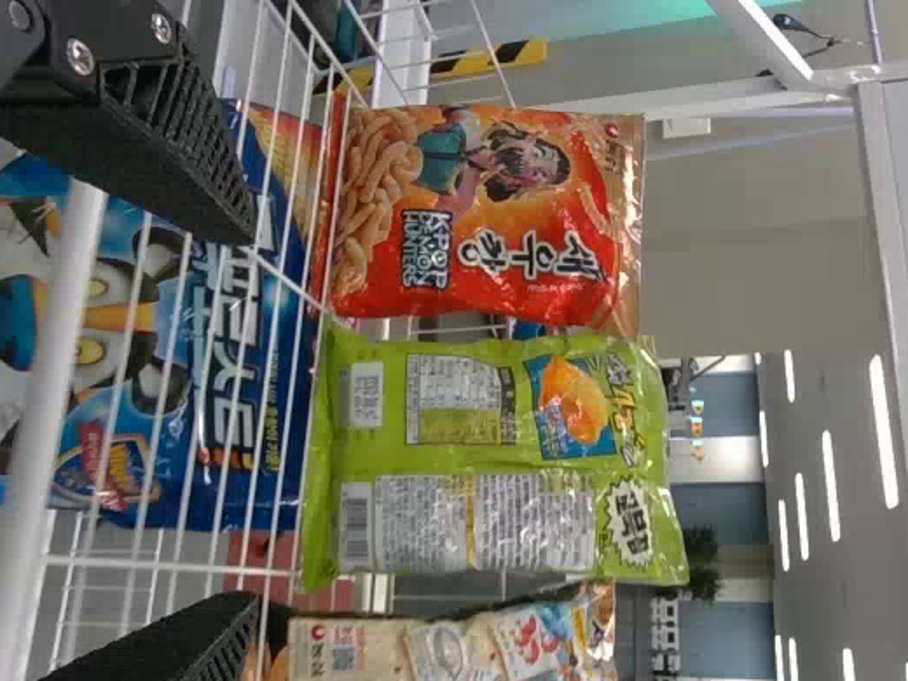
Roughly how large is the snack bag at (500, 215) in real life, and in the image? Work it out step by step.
True size ~ 20.5 cm
Edges: (328, 204), (640, 225)
Apparent size = sqrt((640 - 328)**2 + (225 - 204)**2) = 313 px
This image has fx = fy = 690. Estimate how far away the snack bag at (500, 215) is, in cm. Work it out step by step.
Depth = focal length * true size / apparent size = 690 * 20.5 / 313 = 45.2 cm
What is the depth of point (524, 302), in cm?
44.0
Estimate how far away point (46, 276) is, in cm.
39.4
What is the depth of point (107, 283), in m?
0.398
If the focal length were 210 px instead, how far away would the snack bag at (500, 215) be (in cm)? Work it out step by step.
Depth = focal length * true size / apparent size = 210 * 20.5 / 313 = 13.8 cm
